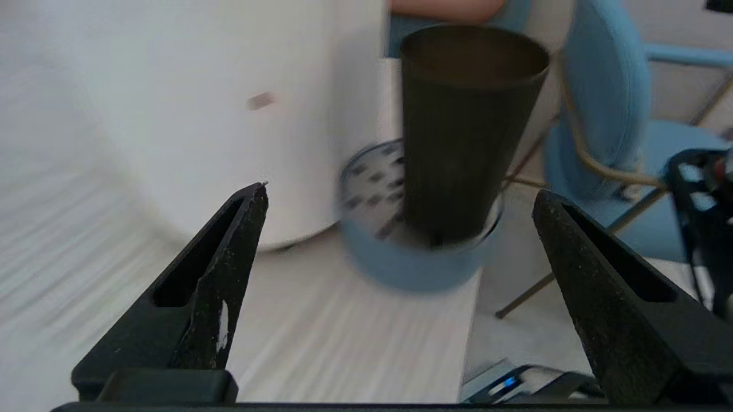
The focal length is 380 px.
Input: Can you estimate how wide the dark tapered cup actually is? [millimetres] Digits only.
Output: 66
Input: The dark tapered cup: how long? [millimetres] Digits only.
Output: 132
Input: Ranking the dark tapered cup and the round blue-grey drip tray by distance from the camera, which comes out farther?
Output: round blue-grey drip tray
